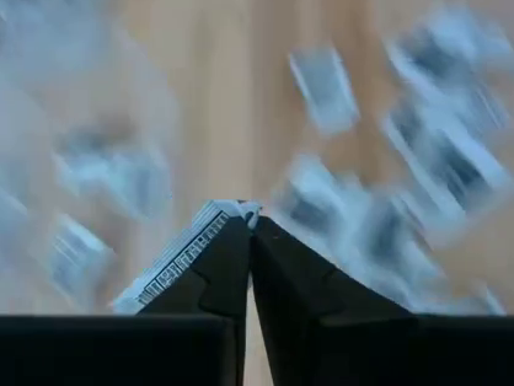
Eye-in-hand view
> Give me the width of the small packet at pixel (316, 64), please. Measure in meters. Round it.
0.03 meters
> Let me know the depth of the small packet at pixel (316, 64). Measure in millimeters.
262 millimeters
